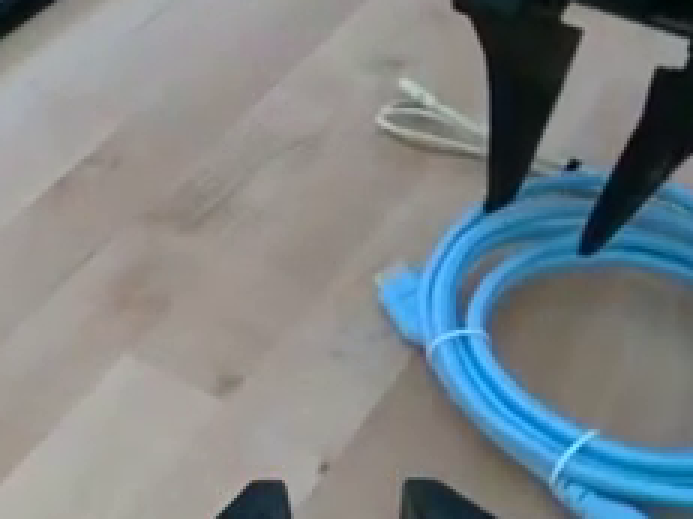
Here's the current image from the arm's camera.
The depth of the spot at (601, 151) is 455 mm.
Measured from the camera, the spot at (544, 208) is 397 mm away.
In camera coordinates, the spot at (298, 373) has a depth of 364 mm.
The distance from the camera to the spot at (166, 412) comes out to 352 mm.
